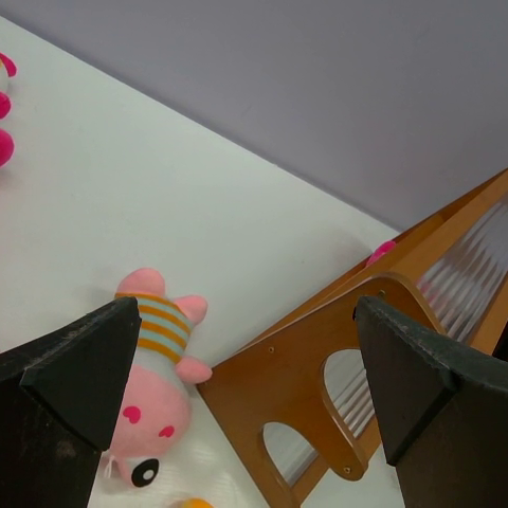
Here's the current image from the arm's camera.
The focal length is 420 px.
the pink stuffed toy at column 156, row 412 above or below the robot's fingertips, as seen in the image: Below.
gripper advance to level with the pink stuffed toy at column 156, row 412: 4cm.
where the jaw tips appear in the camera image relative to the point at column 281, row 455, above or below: Above.
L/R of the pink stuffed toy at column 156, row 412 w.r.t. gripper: Left.
